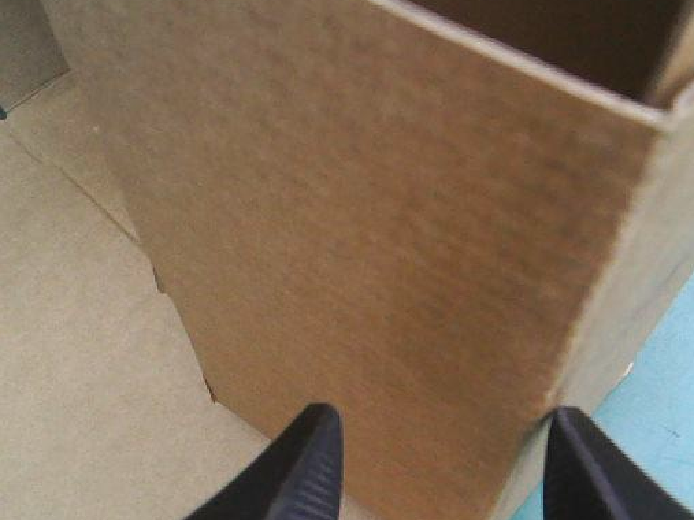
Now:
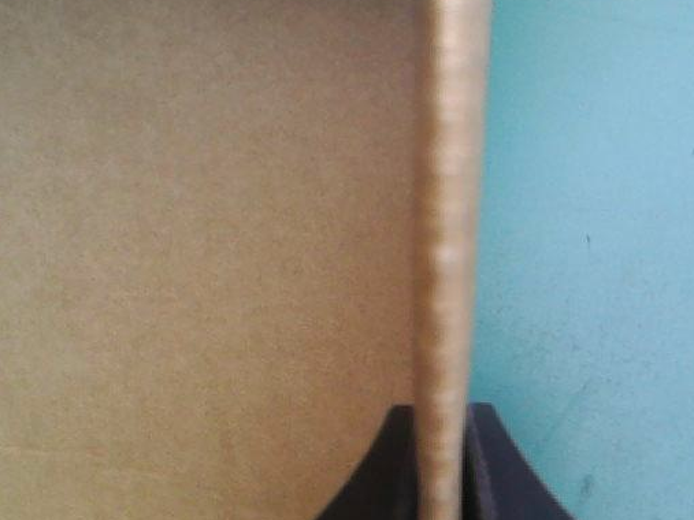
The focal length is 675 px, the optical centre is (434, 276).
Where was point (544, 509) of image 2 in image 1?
on the gripper
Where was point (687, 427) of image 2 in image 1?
out of view
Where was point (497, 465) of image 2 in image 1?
on the gripper
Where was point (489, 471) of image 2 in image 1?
on the gripper
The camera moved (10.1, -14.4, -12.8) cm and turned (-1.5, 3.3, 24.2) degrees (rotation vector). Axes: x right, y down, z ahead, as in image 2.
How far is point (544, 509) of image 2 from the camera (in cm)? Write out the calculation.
In image 1: it moves with the camera, so can't triangulate
Depth ≈ 8.6 cm
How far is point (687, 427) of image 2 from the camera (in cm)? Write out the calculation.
In image 1: out of view, so can't triangulate
Depth ≈ 37.7 cm
